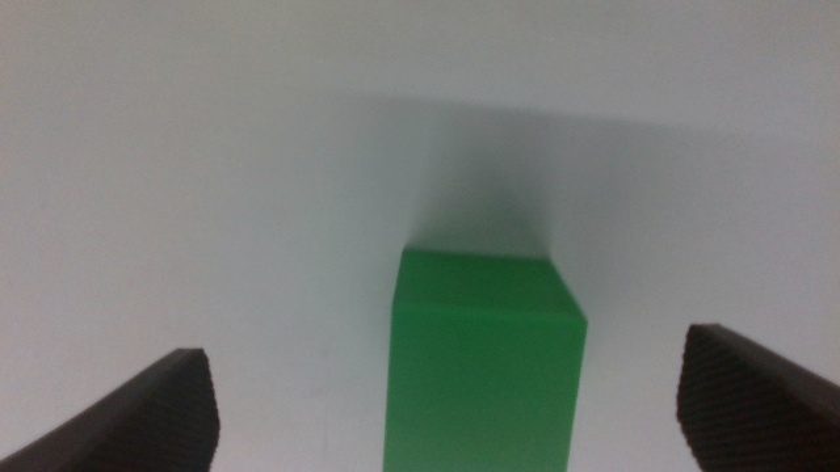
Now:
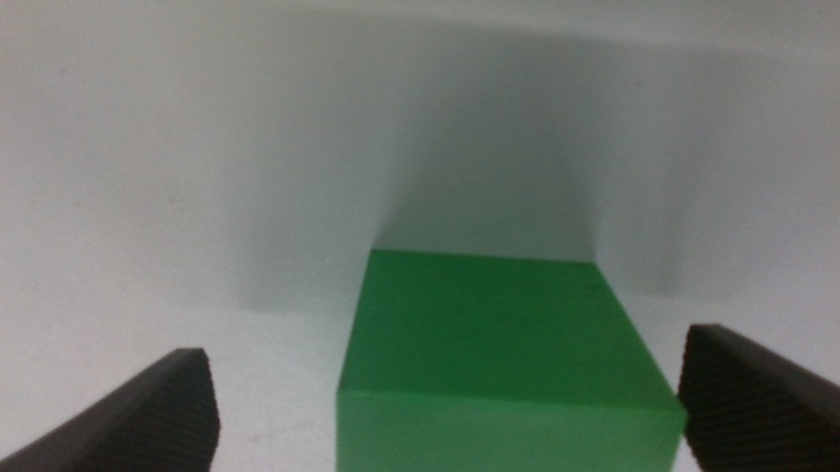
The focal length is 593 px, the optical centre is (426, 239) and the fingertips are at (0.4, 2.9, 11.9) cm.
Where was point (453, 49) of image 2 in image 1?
[454, 121]
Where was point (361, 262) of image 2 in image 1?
[397, 257]
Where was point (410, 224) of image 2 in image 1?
[429, 235]
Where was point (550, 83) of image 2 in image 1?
[517, 142]
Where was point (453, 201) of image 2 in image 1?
[457, 219]
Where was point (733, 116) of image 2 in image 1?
[632, 163]
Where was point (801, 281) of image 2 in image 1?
[688, 275]
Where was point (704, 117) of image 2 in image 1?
[614, 164]
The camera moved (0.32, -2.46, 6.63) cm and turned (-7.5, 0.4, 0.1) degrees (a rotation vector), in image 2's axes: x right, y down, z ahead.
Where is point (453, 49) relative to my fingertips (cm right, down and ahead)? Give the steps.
Match in image 1: (454, 121)
Lens distortion: small
With the camera's turn undone = (454, 121) rotated by (7.5, -0.4, -0.1) degrees = (450, 38)
Parallax in y = 38 - 49 = -11 px
Pixels from centre = 38 - 239 = -201 px
Depth = (focal length * move down - pixels from centre * move ahead) / parallax = (593 * (-2.46) - (-201) * 6.63) / (-11) = (-1458.78 - (-1332.63)) / (-11) = -126.15 / (-11) = 11.5 cm
Right of the camera = (x - centre x) * depth / focal length = (453 - 426) * 11.5 / 593 = 0.5 cm
Down from the camera = (y - centre y) * depth / focal length = (49 - 239) * 11.5 / 593 = -3.7 cm
From the fingertips = (right, down, depth) - fingertips = (0.5, -3.7, 11.5) - (0.4, 2.9, 11.9) = (0.1, -6.6, -0.4) cm
Between the fingers? no
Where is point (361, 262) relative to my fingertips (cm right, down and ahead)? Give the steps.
Match in image 1: (397, 257)
Lens distortion: small
With the camera's turn undone = (397, 257) rotated by (7.5, -0.4, -0.1) degrees = (393, 179)
Parallax in y = 179 - 262 = -83 px
Pixels from centre = 179 - 239 = -60 px
Depth = (focal length * move down - pixels from centre * move ahead) / parallax = (593 * (-2.46) - (-60) * 6.63) / (-83) = (-1458.78 - (-397.8)) / (-83) = -1060.98 / (-83) = 12.8 cm
Right of the camera = (x - centre x) * depth / focal length = (361 - 426) * 12.8 / 593 = -1.4 cm
Down from the camera = (y - centre y) * depth / focal length = (262 - 239) * 12.8 / 593 = 0.5 cm
From the fingertips = (right, down, depth) - fingertips = (-1.4, 0.5, 12.8) - (0.4, 2.9, 11.9) = (-1.8, -2.4, 0.9) cm
Between the fingers? no
